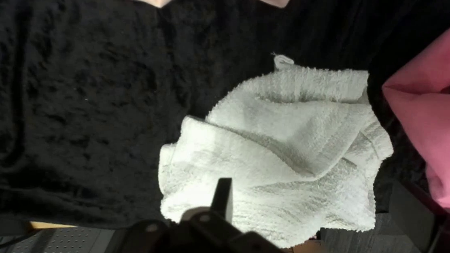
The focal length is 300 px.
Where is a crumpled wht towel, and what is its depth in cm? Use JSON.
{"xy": [280, 158], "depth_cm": 20.9}
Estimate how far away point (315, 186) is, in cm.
21.2
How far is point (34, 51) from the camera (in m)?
0.21
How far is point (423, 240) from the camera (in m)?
0.13
